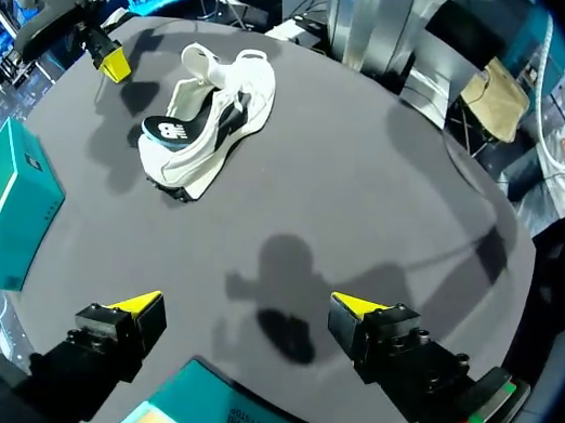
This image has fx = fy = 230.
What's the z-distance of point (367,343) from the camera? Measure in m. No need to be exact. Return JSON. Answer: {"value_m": 0.07}
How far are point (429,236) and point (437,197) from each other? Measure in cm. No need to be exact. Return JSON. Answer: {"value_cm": 8}
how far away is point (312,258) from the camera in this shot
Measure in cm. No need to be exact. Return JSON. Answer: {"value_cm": 31}
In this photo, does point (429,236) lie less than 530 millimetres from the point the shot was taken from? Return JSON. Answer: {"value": true}
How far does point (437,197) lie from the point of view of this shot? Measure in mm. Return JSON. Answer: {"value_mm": 346}
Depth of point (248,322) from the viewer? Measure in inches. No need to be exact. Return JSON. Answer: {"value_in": 11}
